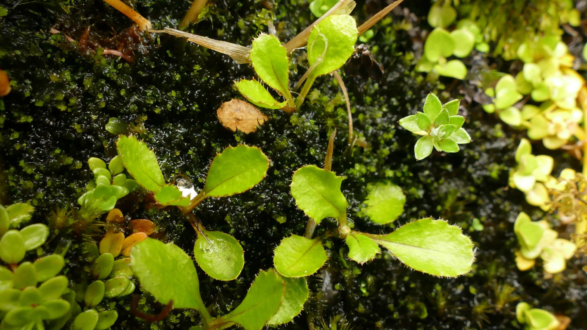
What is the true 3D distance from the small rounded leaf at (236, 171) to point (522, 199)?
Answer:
about 2.8 in
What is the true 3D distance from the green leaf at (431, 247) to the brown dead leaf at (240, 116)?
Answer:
about 1.5 in
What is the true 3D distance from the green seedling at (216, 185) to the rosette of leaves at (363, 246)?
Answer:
about 1.0 in
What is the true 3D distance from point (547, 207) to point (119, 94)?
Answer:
about 3.7 in
